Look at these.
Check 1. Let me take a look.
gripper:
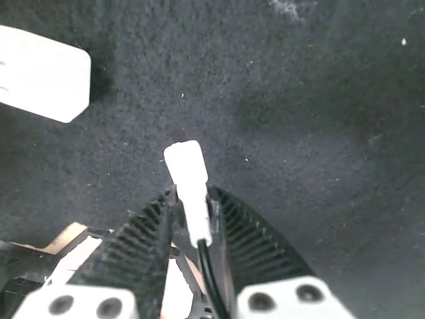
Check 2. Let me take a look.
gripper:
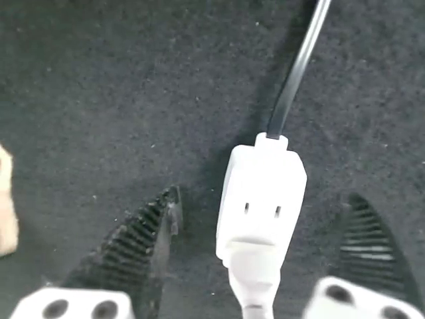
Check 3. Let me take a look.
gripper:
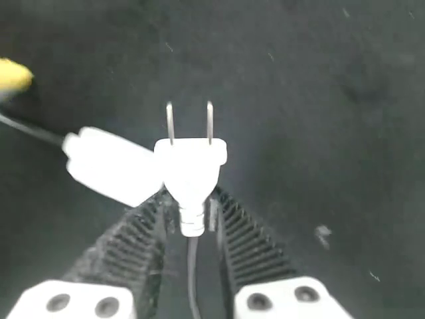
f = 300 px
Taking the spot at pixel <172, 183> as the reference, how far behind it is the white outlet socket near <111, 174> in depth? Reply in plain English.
Looks like 56 millimeters.
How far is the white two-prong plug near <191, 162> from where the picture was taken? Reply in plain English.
110 millimeters or so.
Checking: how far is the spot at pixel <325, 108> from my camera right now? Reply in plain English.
200 millimeters or so.
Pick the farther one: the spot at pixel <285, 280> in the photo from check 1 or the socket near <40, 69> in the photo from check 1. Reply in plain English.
Farther: the socket near <40, 69> in the photo from check 1
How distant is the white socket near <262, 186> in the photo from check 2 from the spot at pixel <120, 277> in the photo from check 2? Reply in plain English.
Approximately 56 millimeters.
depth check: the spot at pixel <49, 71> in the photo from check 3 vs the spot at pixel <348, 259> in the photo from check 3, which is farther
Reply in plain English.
The spot at pixel <348, 259> in the photo from check 3 is more distant.
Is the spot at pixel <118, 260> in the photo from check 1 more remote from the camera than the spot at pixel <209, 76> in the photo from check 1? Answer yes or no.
No.
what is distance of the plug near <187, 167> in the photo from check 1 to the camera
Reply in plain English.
122 millimeters, roughly.
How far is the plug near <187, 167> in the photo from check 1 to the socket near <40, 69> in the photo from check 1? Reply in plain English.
~73 millimeters
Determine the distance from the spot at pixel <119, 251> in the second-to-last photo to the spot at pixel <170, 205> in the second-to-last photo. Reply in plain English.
Close to 30 millimeters.
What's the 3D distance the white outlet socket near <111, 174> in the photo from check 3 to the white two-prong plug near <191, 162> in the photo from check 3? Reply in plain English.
approx 76 millimeters
